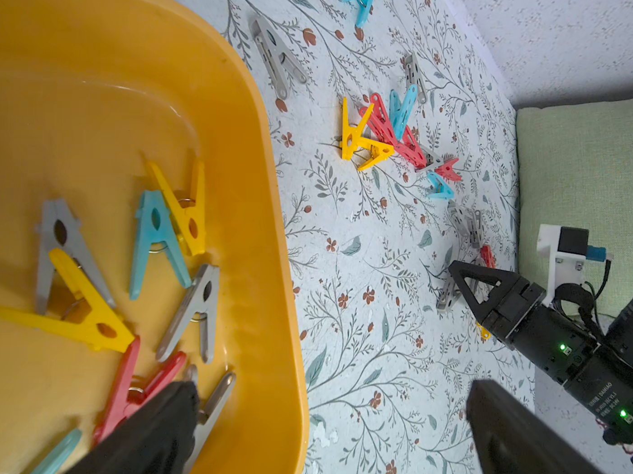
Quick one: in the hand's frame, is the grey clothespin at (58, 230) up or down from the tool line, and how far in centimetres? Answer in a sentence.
In the eye-in-hand camera, the up/down gap between the gripper's aim and the grey clothespin at (58, 230) is 2.2 centimeters up.

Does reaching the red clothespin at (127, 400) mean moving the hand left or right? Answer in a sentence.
For alignment with the red clothespin at (127, 400), the direction of travel is left.

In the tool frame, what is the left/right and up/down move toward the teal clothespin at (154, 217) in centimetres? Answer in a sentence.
To face the teal clothespin at (154, 217) head-on, the hand should translate 10.4 centimeters left and 1.4 centimeters up.

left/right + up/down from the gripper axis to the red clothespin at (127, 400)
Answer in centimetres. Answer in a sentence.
It's 10.9 centimeters left and 5.8 centimeters down in the gripper's frame.

